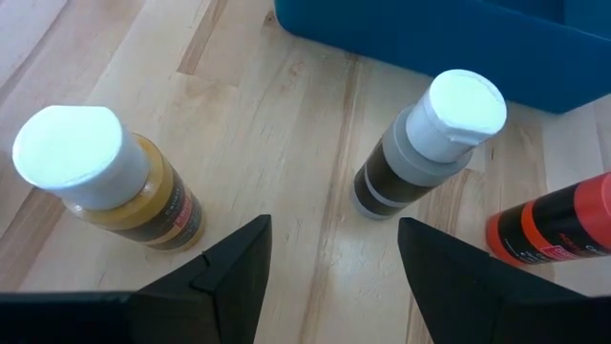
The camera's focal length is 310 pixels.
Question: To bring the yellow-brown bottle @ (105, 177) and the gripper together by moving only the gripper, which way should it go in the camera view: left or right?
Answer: Left.

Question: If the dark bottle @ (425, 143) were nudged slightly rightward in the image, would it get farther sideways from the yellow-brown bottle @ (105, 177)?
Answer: Yes.

